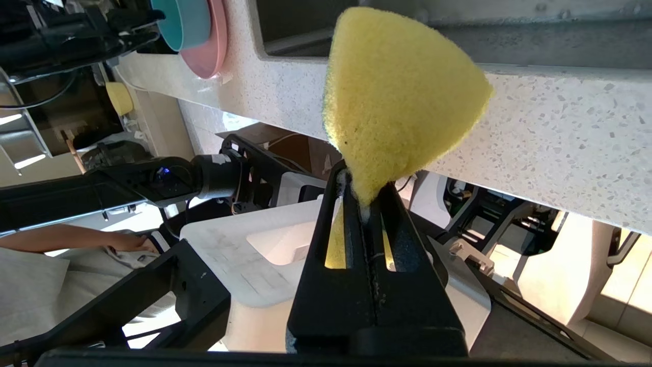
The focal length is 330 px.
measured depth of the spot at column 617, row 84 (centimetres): 19.8
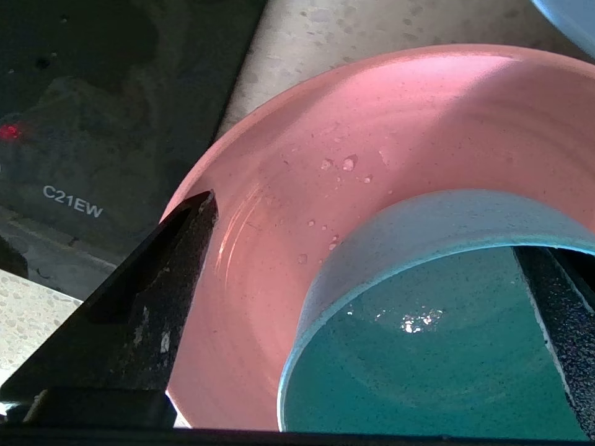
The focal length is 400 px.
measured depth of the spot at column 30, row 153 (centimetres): 17.0
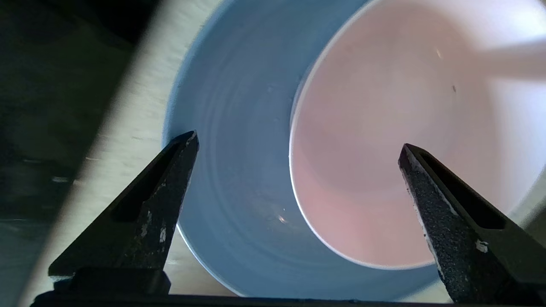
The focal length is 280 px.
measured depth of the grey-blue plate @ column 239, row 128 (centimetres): 14.2
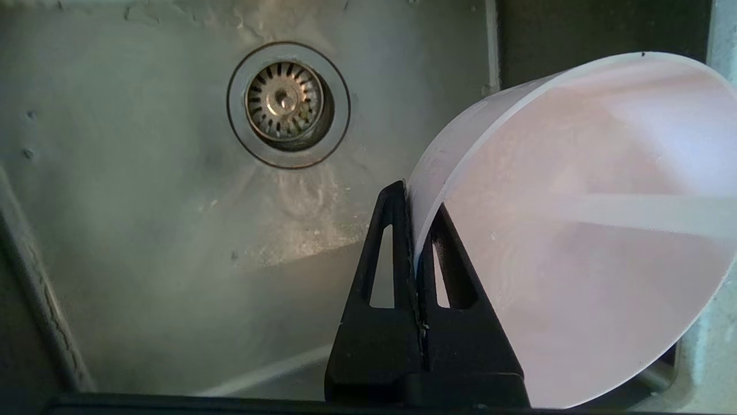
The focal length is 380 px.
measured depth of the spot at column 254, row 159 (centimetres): 34.9
